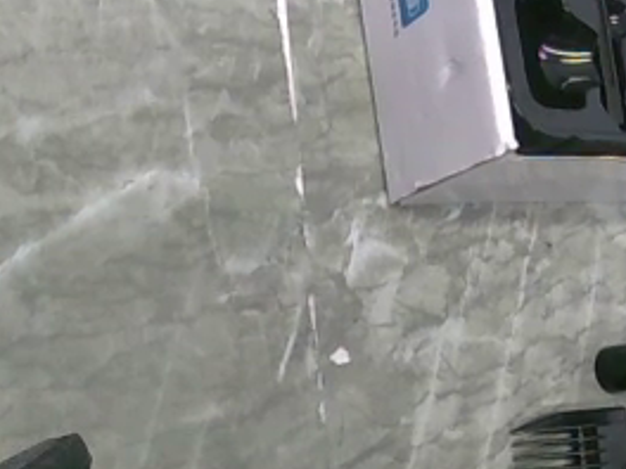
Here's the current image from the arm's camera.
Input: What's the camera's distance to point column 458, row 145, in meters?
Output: Roughly 0.276 meters.
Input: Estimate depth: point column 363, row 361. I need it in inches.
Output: Depth: 11.6 inches.
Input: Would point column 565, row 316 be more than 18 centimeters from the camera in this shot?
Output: Yes.
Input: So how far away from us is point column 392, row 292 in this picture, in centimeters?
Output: Its depth is about 30.6 centimeters.
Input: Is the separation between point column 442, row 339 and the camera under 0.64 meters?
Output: Yes.
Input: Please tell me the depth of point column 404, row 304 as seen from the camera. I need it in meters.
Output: It's roughly 0.307 meters from the lens.
